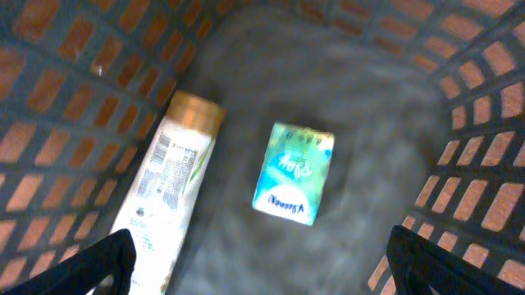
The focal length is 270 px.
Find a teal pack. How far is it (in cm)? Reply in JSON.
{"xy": [293, 174], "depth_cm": 21.8}
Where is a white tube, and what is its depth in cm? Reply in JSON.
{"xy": [168, 180], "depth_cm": 22.7}
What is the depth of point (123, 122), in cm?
22.9
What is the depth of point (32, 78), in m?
0.156
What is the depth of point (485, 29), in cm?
15.3
